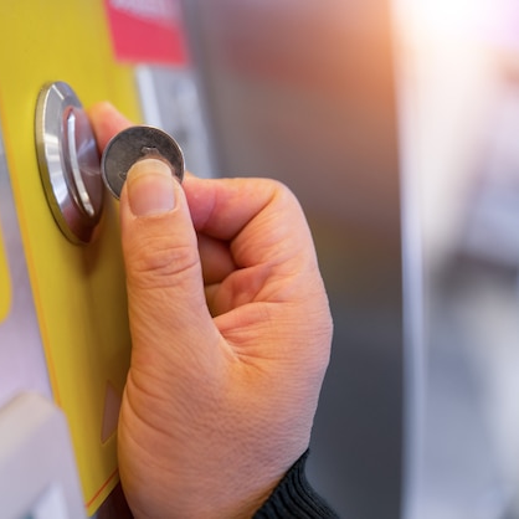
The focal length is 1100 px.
Query: Planning a pinch grasp on the silver coin @ (137, 152): how wide is it? Use centimetres.
Result: 2.3 cm.
Query: how long is the stainless steel coin slot @ (68, 162)
Use centimetres.
Result: 4.6 cm.
Query: How long would a straight line from the silver coin @ (137, 152) to the stainless steel coin slot @ (68, 162) be? Use centimetres.
Result: 2.1 cm.
